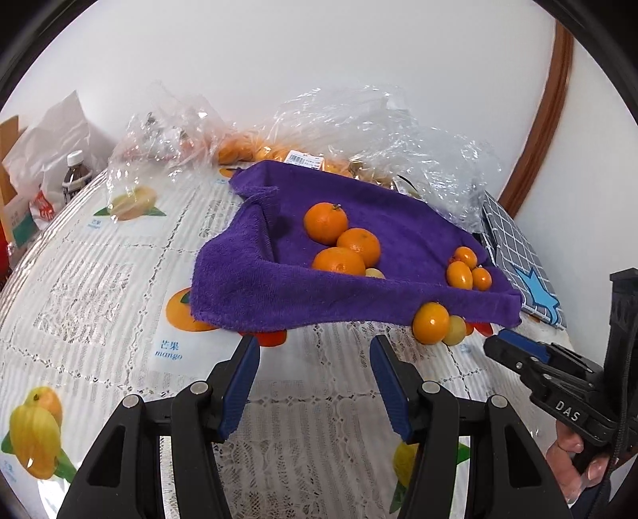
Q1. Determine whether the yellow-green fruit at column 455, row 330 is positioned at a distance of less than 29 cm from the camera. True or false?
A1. True.

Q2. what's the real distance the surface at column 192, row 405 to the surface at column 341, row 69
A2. 52.7 cm.

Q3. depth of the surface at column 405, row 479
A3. 10.0 cm.

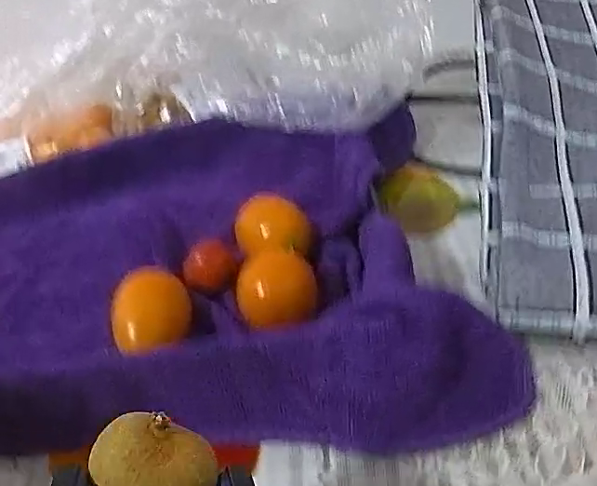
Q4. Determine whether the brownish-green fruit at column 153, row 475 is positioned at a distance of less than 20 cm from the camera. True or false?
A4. True.

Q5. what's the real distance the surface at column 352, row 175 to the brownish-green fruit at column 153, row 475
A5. 18.0 cm.

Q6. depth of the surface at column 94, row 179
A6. 35.4 cm.

